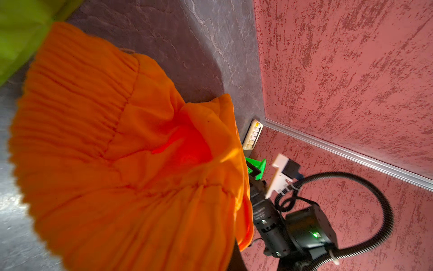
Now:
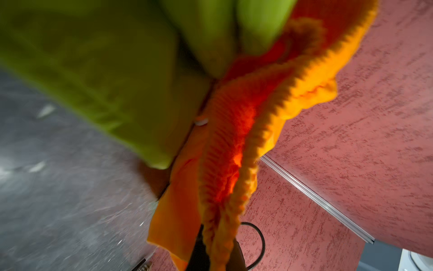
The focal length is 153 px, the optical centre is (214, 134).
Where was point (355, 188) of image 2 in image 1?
out of view
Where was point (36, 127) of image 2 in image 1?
out of view
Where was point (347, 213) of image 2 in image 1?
out of view
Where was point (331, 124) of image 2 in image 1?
[371, 59]
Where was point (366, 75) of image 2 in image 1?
out of view
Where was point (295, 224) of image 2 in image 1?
[370, 212]
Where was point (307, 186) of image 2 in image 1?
[377, 158]
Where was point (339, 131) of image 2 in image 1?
[389, 64]
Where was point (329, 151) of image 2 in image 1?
[387, 100]
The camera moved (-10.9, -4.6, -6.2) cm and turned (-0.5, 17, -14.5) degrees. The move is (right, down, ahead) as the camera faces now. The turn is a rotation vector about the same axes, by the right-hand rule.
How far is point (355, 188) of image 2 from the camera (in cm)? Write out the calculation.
Match in image 1: out of view, so can't triangulate
Depth ≈ 61.8 cm
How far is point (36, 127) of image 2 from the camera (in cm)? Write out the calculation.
Match in image 1: out of view, so can't triangulate
Depth ≈ 6.2 cm
